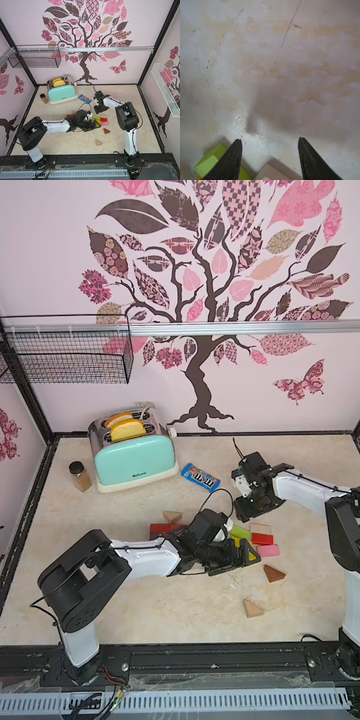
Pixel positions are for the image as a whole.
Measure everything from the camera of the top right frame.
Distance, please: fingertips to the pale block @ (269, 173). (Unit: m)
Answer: 0.037 meters.
